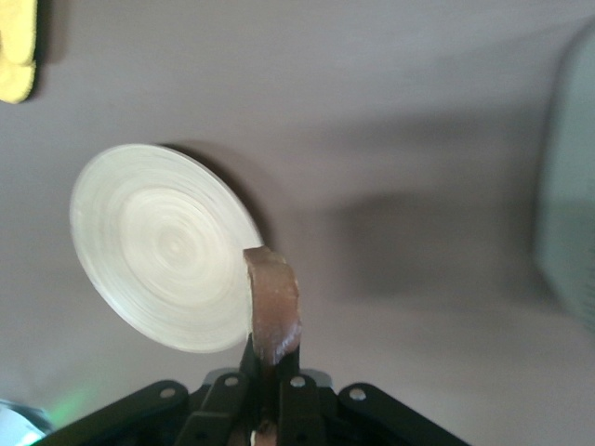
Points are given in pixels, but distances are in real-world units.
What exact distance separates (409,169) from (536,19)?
16.3 cm

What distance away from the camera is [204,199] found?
0.447 metres

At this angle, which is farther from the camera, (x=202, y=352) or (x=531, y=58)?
(x=202, y=352)

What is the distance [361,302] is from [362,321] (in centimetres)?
2.8

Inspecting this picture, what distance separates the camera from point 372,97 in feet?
1.197

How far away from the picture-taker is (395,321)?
451mm

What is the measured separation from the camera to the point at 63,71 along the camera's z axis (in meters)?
0.469

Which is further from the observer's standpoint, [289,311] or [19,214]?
[19,214]

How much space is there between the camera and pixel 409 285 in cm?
42.8

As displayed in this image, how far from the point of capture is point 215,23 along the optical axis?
38.7 centimetres

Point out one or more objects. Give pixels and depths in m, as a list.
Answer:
- wooden plate (163, 245): 0.515 m
- bread (271, 317): 0.131 m
- toaster (569, 186): 0.337 m

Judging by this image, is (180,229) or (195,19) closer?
(195,19)

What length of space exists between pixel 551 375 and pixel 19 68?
76.8cm

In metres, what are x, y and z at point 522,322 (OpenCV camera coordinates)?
(0.252, 0.111, 0.402)

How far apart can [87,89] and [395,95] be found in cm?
39.2

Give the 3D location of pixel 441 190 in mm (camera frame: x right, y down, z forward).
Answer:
(148, -36, 377)

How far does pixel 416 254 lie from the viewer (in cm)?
41.1

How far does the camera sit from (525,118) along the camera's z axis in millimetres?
330
